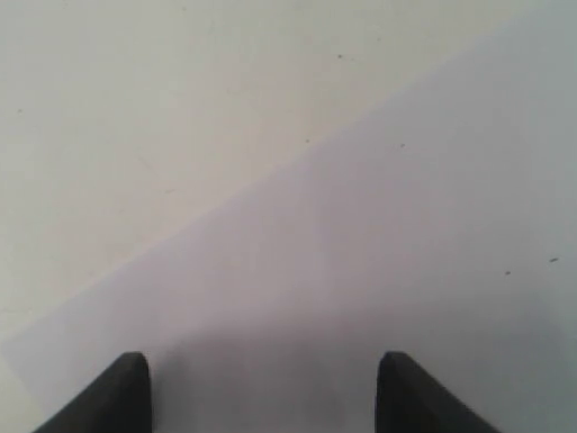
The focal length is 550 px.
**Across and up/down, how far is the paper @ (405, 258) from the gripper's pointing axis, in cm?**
3.6 centimeters to the right, then 2.0 centimeters up

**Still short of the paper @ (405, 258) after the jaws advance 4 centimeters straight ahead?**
no

